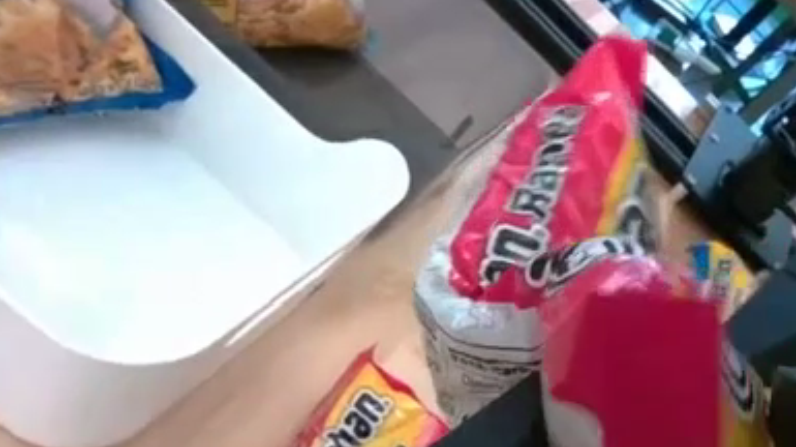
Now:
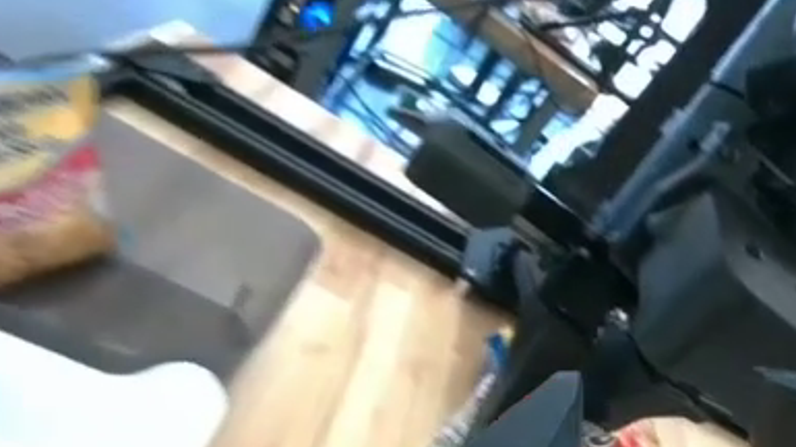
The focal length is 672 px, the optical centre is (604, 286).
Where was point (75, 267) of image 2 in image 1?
[324, 52]
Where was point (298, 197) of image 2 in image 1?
[541, 59]
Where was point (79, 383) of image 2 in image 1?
[289, 137]
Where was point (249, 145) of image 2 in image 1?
out of view
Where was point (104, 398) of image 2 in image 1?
[307, 159]
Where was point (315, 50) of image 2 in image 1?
out of view
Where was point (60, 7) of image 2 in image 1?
out of view
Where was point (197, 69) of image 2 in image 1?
out of view
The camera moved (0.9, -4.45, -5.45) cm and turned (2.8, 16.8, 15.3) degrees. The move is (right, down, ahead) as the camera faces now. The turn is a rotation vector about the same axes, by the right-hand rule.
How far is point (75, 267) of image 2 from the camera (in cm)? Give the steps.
Match in image 1: (324, 52)
Lens distortion: too large to triangulate
Depth ≈ 37.7 cm
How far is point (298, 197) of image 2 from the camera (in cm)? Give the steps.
Match in image 1: (541, 59)
Lens distortion: small
Without the rotation = (541, 59) rotated by (-2.8, -16.8, -15.3) degrees = (275, 131)
Shift in y = 131 - 197 = -66 px
Pixels from centre = 131 - 286 = -155 px
Depth = (focal length × move down - pixels from centre × move ahead) / shift = (672 × (-4.45) - (-155) × (-5.45)) / (-66) = (-2990.4 - 844.75) / (-66) = -3835.15 / (-66) = 58.1 cm
